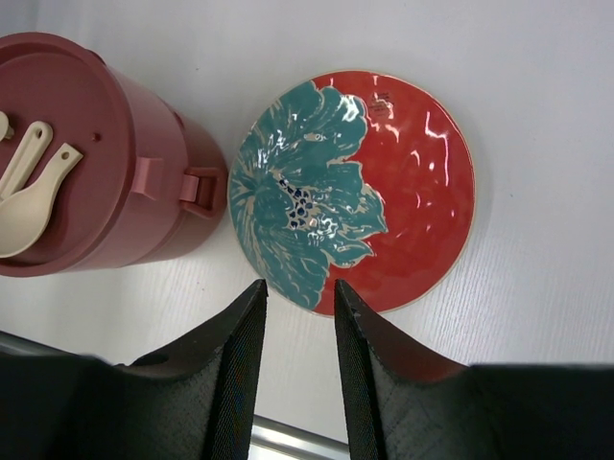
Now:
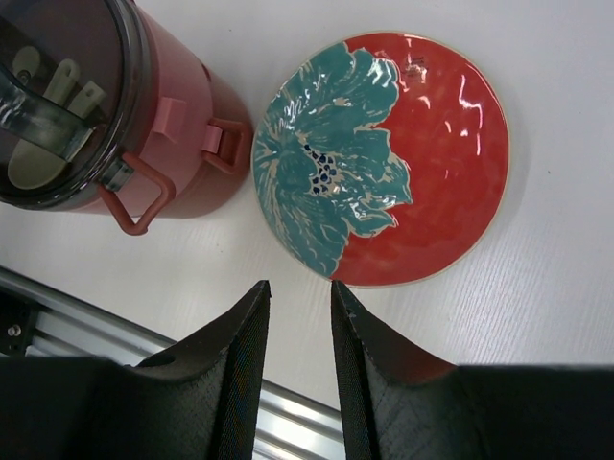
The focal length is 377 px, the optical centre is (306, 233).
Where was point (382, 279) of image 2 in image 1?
hidden
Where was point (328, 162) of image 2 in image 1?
[304, 196]
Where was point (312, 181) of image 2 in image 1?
[289, 215]
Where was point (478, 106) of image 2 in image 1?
[443, 137]
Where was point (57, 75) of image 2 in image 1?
[26, 138]
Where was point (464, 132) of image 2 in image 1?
[432, 162]
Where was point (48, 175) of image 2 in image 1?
[25, 243]
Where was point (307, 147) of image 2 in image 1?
[282, 182]
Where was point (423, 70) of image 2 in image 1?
[389, 105]
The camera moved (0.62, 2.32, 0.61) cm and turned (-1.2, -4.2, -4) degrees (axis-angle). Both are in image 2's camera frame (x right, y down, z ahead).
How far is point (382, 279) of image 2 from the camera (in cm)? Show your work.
Match in image 1: hidden, so can't triangulate
Estimated depth ≈ 31.2 cm
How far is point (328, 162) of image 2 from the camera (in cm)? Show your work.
Match in image 1: (304, 196)
Lens distortion: small
Without the rotation = (304, 196) rotated by (1.2, 4.2, 4) degrees = (335, 189)
Parallax in y = 189 − 162 = 27 px
Pixels from centre = 189 − 233 = -44 px
Depth = (focal length × move down − pixels from centre × move ahead) ÷ parallax = (377 × 2.32 − (-44) × 0.61) ÷ 27 = (874.64 − (-26.84)) ÷ 27 = 901.48 ÷ 27 = 33.4 cm
